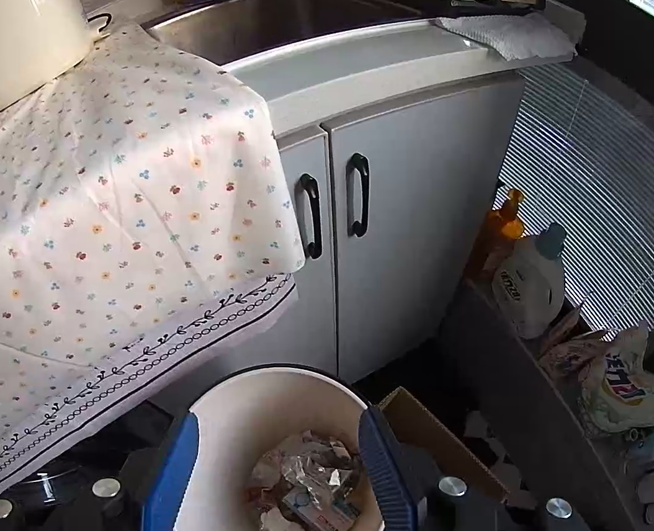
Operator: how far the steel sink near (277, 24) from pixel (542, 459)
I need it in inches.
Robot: 43.9 inches.
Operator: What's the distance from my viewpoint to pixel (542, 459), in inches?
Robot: 30.0 inches.
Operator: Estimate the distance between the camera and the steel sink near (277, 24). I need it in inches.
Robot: 23.0 inches.
